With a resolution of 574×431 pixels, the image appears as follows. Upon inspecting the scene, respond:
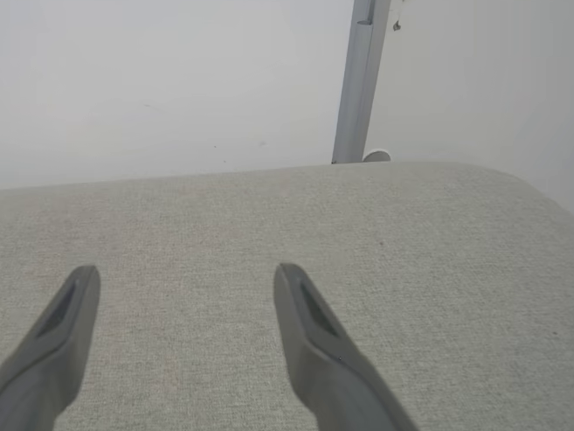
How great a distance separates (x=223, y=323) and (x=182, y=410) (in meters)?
0.061

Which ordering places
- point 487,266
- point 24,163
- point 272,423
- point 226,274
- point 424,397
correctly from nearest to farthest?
point 272,423 → point 424,397 → point 226,274 → point 487,266 → point 24,163

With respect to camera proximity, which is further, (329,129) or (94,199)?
(329,129)

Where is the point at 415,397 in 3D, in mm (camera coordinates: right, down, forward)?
(65, 95, 252)

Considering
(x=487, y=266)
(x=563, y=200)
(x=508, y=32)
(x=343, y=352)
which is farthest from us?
(x=563, y=200)

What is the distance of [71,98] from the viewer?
19.96 inches

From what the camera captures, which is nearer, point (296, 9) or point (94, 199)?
point (94, 199)

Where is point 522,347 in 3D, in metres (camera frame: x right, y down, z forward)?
(0.134, 0.077, 0.292)

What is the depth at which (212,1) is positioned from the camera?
49.5 centimetres

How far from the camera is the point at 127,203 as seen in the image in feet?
1.215

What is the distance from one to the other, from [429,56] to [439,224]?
1.205 ft

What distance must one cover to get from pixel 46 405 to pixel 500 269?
33.9cm

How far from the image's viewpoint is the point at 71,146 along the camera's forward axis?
54.0 centimetres

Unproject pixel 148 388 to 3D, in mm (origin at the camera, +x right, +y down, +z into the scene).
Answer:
(-74, 95, 228)

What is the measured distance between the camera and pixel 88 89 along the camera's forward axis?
50.7cm

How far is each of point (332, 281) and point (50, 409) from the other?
0.256 metres

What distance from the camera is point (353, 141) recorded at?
0.714 metres

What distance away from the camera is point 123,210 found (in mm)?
362

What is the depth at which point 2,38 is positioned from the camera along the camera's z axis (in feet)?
1.463

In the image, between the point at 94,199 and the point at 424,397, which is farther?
the point at 94,199

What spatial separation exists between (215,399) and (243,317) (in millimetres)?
58

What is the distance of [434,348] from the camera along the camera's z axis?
0.281 meters
